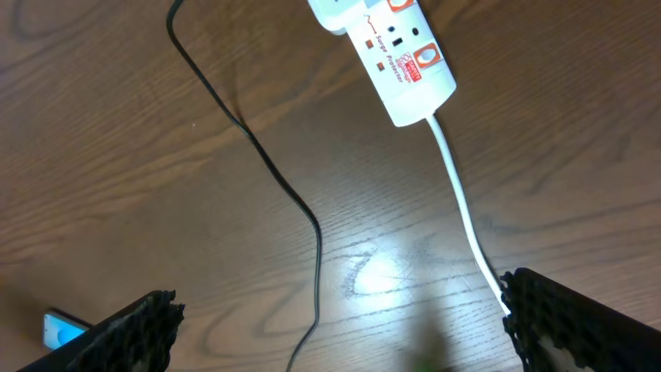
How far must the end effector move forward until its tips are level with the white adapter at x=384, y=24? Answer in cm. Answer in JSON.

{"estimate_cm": 25.2}

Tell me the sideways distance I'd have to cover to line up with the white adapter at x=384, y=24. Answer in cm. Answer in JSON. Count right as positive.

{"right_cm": 4.8}

